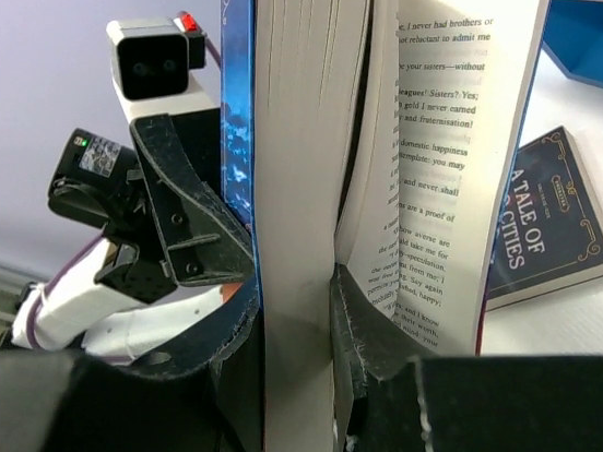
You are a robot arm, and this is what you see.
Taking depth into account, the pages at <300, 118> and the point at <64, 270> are 45.8 centimetres apart.
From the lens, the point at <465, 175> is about 13.1 centimetres away.
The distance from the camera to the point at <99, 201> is 32.3 centimetres.
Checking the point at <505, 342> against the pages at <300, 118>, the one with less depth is the pages at <300, 118>.
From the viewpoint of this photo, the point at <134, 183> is 32.6 centimetres away.
